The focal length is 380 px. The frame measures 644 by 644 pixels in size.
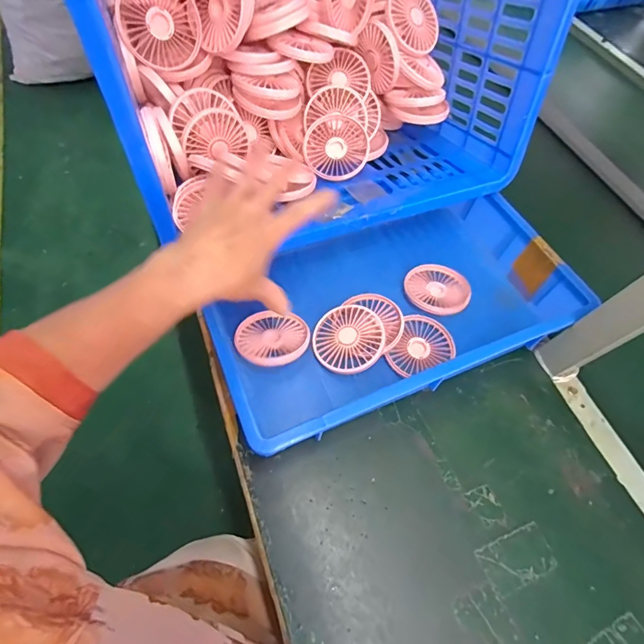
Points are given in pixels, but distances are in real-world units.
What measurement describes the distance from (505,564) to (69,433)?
1.379 ft

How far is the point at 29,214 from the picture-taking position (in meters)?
1.321

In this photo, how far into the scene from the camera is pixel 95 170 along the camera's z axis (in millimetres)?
1429

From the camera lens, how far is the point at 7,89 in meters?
1.604

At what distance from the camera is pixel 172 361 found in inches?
41.30

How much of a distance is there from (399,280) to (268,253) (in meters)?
0.245

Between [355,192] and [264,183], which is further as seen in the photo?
[355,192]

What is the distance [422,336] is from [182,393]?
815 millimetres

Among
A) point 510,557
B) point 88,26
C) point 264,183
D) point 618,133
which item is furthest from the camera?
point 618,133

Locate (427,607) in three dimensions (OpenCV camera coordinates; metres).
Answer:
(0.101, 0.274, 0.368)

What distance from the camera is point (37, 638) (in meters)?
0.160

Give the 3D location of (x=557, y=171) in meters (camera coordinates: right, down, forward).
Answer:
(0.497, -0.318, 0.810)

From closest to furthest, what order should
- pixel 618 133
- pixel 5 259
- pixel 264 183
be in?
pixel 264 183 → pixel 618 133 → pixel 5 259

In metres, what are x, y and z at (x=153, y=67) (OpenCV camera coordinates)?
(-0.192, -0.290, 0.438)

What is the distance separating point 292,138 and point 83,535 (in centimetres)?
89.8

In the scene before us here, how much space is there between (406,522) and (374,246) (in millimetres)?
357

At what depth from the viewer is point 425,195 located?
507 mm

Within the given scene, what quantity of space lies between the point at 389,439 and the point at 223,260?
277 mm

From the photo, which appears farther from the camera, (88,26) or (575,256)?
(575,256)

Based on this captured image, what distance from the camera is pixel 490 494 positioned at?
42.0 centimetres

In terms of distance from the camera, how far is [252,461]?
0.419 m

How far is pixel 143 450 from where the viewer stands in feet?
3.409

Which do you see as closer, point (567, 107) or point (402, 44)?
point (402, 44)
